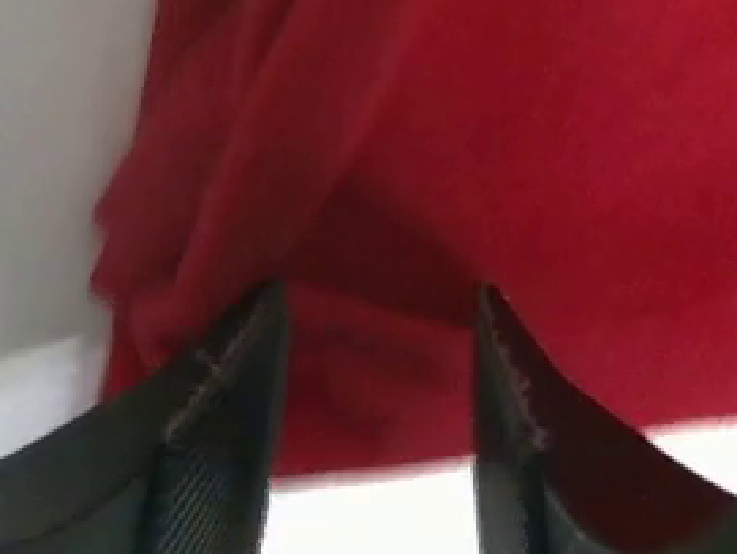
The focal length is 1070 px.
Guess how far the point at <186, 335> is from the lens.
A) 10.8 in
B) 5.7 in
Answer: B) 5.7 in
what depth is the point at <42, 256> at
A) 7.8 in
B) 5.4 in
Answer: B) 5.4 in
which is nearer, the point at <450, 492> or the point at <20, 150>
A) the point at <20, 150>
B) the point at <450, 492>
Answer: A) the point at <20, 150>
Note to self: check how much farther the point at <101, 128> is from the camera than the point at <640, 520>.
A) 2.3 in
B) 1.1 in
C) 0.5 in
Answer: A) 2.3 in
